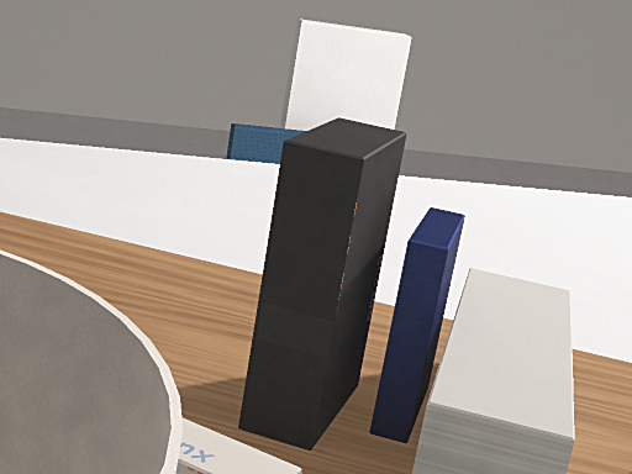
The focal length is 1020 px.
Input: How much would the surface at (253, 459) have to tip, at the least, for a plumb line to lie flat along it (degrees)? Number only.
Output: 90
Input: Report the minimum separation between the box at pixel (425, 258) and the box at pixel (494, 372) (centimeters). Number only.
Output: 0.6
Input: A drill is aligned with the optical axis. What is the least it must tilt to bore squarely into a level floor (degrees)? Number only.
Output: 73
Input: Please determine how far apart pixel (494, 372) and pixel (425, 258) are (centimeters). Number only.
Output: 5.5
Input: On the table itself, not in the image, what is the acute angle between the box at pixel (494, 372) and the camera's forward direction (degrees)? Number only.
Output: 11
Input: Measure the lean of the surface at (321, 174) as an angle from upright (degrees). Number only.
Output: 0
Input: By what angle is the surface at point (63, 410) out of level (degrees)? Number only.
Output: 88
